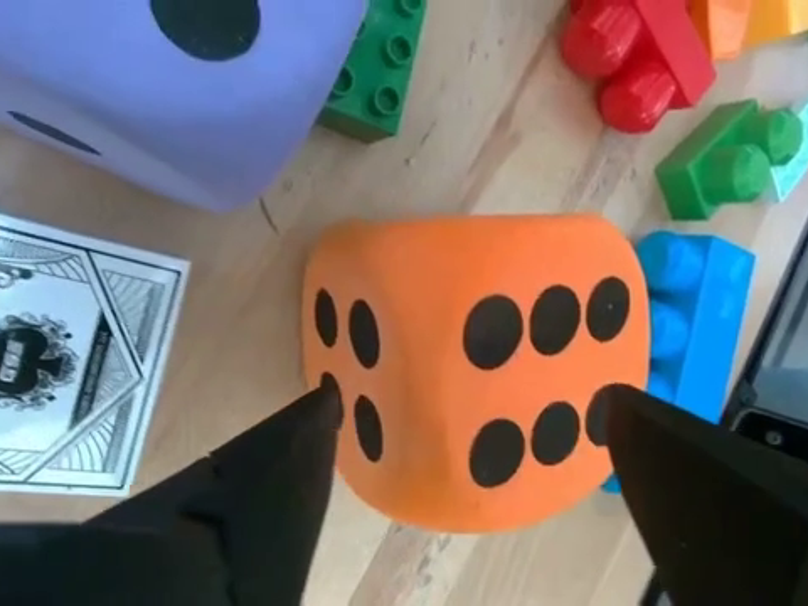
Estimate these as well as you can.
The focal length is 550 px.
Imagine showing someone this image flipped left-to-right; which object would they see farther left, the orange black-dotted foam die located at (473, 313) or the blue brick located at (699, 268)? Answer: the blue brick
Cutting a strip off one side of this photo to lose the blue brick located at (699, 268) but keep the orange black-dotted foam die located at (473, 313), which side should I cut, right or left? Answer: right
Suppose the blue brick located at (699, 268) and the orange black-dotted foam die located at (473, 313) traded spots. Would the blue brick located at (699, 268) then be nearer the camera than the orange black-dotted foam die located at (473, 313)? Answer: yes
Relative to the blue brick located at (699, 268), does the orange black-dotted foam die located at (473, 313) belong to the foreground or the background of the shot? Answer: the foreground
